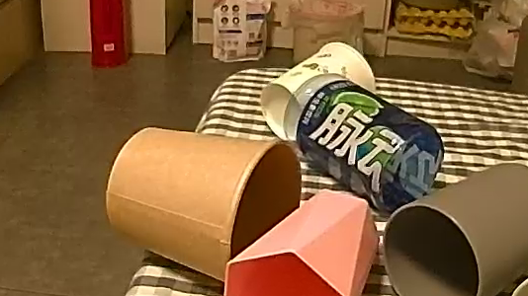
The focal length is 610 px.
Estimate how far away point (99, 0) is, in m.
1.91
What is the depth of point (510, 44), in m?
1.97
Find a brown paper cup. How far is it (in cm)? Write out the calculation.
Position in the image: (187, 194)
Edge pixels: (196, 269), (209, 134)
Size in pixels = √((209 − 196)² + (269 − 134)²) = 136 px
Real size ≈ 7.4 cm
Depth = focal length × real size / size in pixels = 610 × 7.4 / 136 = 33.2 cm
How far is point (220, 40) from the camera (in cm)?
205.8
